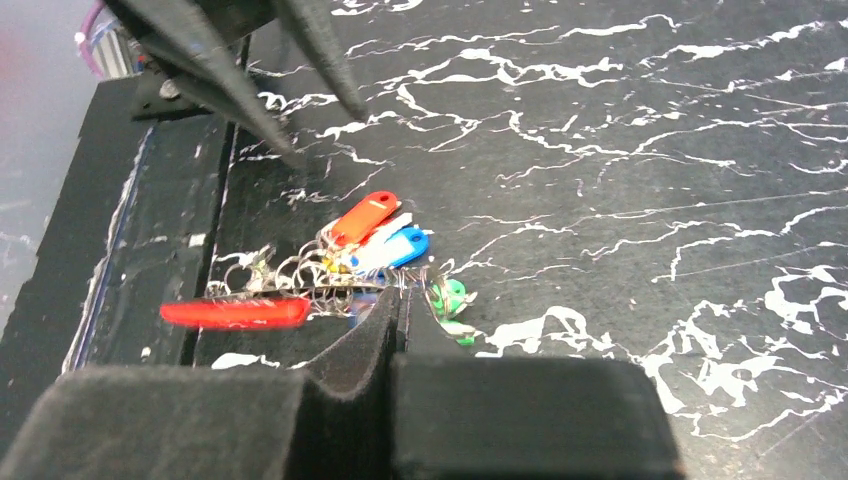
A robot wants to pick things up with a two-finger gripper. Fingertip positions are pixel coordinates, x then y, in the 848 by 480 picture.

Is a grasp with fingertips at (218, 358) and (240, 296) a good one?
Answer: Yes

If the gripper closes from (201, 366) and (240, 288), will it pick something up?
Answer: Yes

